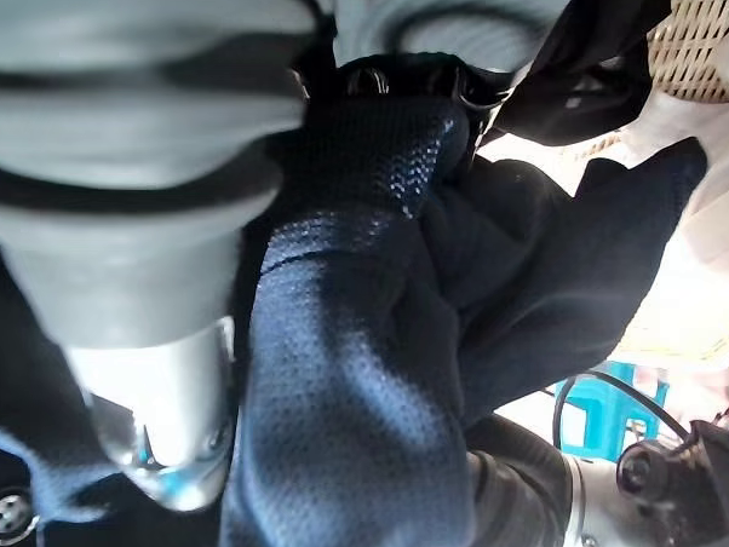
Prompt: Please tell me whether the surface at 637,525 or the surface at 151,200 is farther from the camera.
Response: The surface at 637,525, by depth.

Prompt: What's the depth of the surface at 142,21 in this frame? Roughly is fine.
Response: Roughly 0.05 metres.

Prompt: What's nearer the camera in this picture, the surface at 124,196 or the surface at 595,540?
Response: The surface at 124,196, I think.

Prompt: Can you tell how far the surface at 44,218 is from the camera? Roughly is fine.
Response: 0.06 metres, roughly.

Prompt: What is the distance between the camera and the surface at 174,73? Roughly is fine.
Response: 0.06 metres from the camera.

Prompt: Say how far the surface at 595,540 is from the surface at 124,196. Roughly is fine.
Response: Best guess: 0.26 metres.

